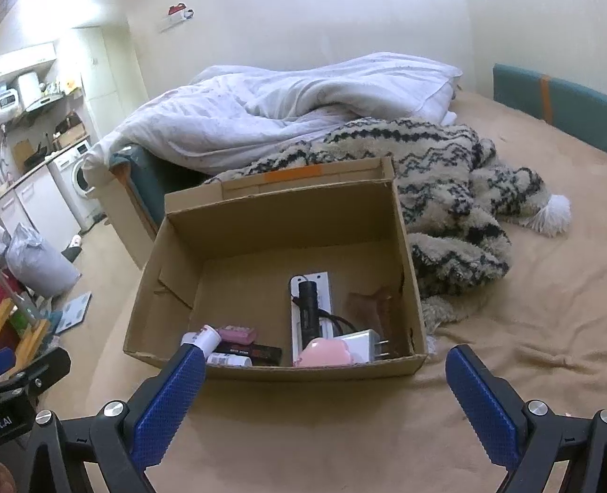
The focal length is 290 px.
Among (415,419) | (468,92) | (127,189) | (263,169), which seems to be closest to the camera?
(415,419)

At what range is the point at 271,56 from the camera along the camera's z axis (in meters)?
1.447

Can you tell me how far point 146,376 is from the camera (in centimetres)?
31.5

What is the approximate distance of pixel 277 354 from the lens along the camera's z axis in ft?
0.993

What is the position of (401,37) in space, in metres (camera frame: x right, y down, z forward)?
(0.547, -1.269, 1.334)

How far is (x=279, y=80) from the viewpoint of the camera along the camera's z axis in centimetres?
118.1

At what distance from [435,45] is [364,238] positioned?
5.669 feet

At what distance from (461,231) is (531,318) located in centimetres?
13.9

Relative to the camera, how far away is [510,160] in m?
0.566

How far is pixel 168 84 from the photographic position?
59.82 inches

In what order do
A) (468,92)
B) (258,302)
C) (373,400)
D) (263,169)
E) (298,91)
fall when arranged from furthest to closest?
(468,92)
(298,91)
(263,169)
(258,302)
(373,400)

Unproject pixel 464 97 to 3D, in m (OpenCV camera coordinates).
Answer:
(0.826, -0.808, 1.210)

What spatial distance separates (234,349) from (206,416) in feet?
0.287

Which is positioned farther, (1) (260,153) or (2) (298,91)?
(2) (298,91)

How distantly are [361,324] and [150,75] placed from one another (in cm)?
200.7

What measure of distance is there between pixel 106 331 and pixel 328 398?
4.258 ft

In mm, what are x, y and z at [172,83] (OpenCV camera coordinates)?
(-858, -1054, 1518)

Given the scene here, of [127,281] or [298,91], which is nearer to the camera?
[298,91]

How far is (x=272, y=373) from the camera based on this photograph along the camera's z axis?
8.50 inches

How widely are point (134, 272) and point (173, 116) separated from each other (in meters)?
1.136

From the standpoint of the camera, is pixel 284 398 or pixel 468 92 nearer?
pixel 284 398

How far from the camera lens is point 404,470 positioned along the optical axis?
0.589 ft

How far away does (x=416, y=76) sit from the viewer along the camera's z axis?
3.056ft
